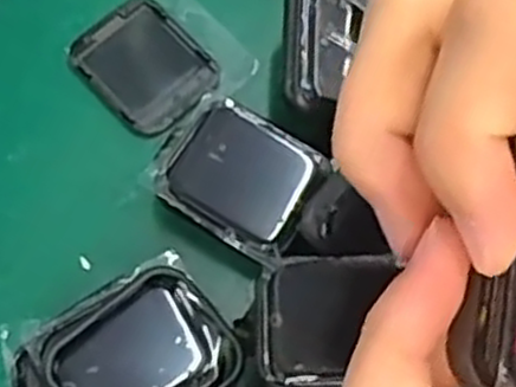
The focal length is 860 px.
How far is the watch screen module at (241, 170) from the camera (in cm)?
23.7
